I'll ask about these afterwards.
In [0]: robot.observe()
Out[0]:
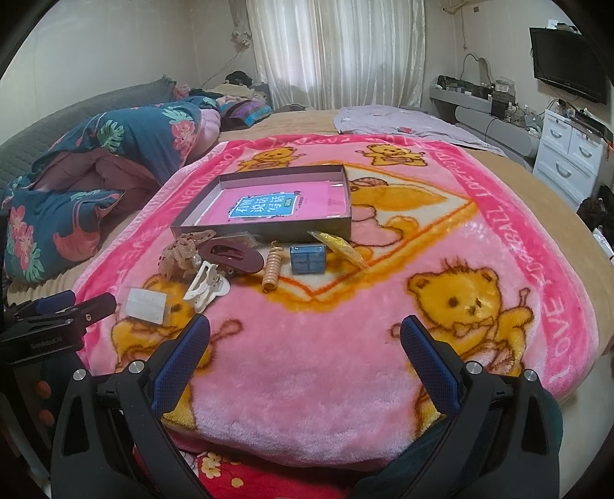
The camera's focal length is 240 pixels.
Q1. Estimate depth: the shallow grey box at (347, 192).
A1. 0.40 meters

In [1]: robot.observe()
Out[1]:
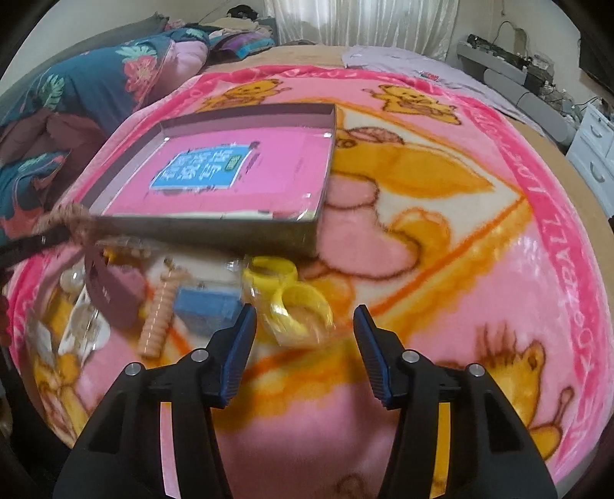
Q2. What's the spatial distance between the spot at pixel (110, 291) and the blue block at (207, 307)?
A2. 0.08 meters

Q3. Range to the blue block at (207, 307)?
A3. 0.12 meters

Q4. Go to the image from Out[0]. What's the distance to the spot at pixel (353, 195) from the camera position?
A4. 0.45 meters

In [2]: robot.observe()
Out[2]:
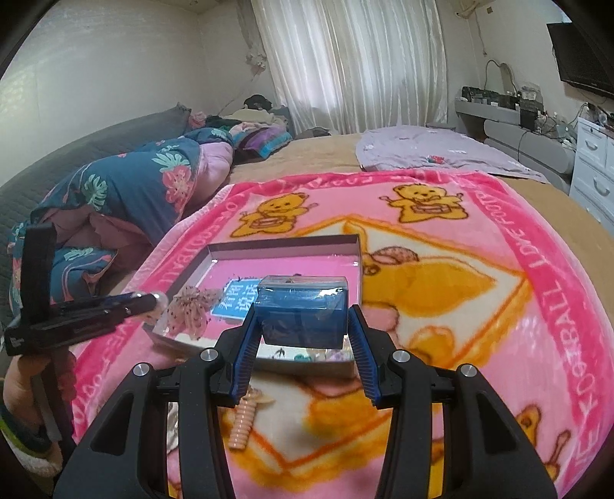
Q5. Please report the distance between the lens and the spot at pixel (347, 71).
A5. 1.97 meters

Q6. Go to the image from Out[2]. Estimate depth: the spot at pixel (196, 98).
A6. 2.00 meters

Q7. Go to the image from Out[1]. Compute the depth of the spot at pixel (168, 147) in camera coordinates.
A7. 0.31 meters

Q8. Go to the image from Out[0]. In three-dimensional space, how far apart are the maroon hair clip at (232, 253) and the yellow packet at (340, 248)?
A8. 0.14 meters

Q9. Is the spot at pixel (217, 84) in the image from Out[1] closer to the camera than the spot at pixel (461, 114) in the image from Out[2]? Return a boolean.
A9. true

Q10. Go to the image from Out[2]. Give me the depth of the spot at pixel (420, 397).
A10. 0.05 meters

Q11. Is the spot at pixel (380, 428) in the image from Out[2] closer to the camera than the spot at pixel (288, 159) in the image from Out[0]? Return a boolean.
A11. true

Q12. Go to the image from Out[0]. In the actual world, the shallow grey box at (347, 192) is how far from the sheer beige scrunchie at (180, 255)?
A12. 0.29 meters

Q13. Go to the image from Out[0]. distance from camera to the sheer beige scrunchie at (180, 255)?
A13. 0.28 meters

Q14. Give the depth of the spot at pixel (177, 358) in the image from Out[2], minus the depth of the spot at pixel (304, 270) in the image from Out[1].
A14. 0.10 meters

